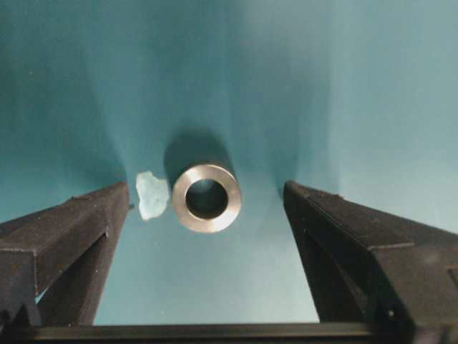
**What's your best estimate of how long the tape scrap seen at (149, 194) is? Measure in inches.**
approx. 0.6 inches

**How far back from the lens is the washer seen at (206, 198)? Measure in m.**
approx. 0.150 metres

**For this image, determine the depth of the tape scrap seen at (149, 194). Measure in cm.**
approx. 14.9 centimetres

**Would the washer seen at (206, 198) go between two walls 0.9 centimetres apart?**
no

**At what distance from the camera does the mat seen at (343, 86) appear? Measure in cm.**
approx. 14.1 centimetres

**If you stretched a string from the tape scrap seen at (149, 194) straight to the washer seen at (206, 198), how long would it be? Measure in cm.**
approx. 1.9 centimetres

